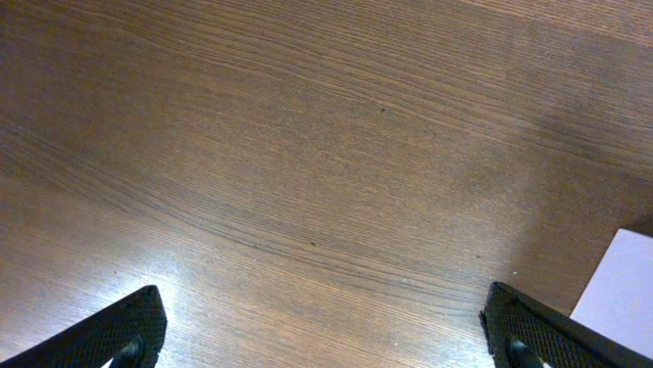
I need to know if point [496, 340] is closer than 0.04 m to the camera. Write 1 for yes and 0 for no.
0
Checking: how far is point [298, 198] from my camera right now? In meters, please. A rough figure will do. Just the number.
0.32
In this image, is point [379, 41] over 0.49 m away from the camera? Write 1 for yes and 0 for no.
0
